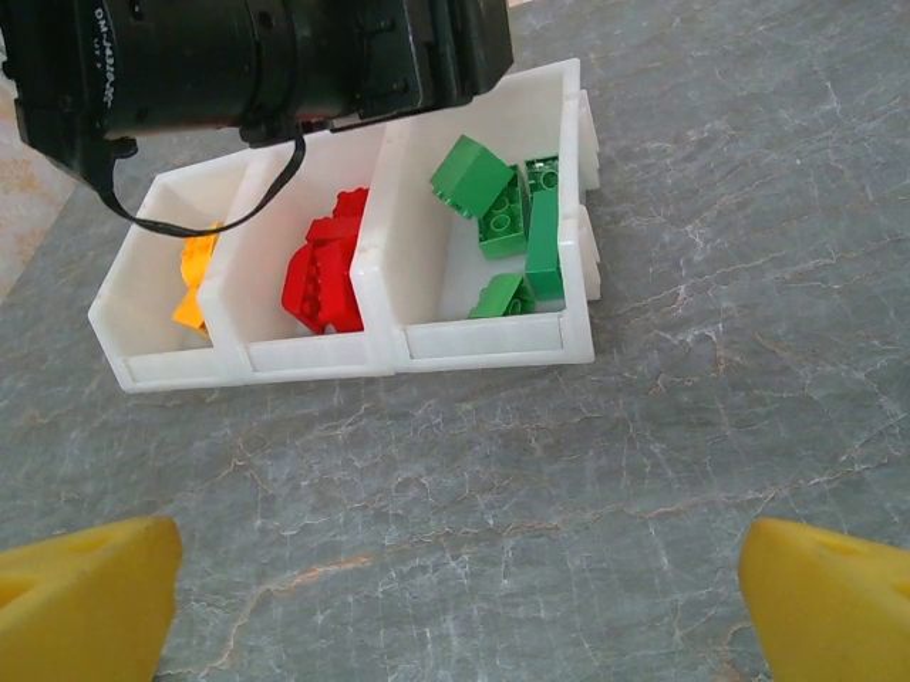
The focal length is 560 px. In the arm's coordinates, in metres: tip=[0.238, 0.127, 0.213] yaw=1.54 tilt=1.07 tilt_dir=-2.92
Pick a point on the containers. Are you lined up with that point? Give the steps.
Containers: pixel (356, 348)
Spot straight below the gripper: (640, 630)
Error right in the image: about -0.138 m
Error up in the image: about 0.155 m
Image right, in the arm's axes = (cos(yaw), sin(yaw)) = (cos(1.54), sin(1.54)) = (0.031, 1.000)
Image up, in the arm's axes = (-sin(yaw), cos(yaw)) = (-1.000, 0.031)
Move = error right * image right + error up * image up = -0.138 * (0.031, 1.000) + 0.155 * (-1.000, 0.031) = (-0.159, -0.133) m
New position = tip + move = (0.238, 0.127) + (-0.159, -0.133) = (0.079, -0.006) m
Length of the move = sqrt((-0.159)^2 + (-0.133)^2) = 0.207 m
Lined up (within 0.02 m)? 0.207 >= 0.02, so no
